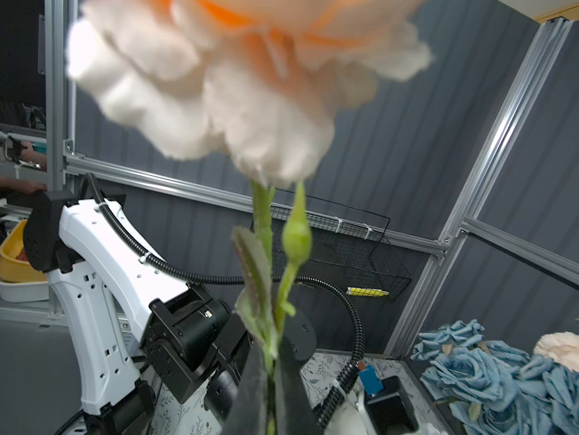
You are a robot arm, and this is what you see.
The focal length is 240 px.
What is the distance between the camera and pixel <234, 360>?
about 217 mm
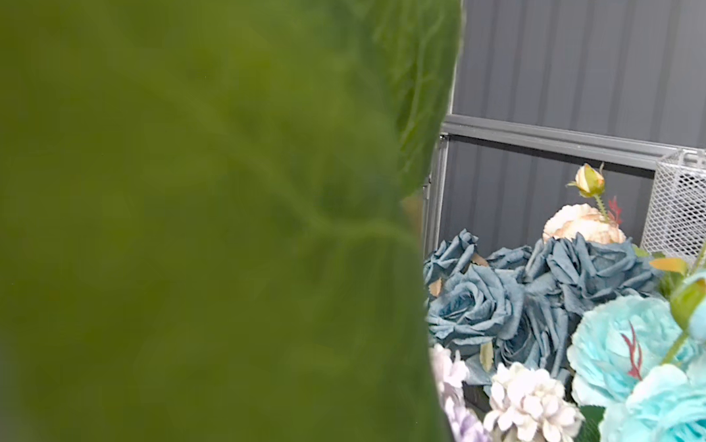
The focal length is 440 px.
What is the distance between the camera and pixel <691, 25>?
about 466 mm
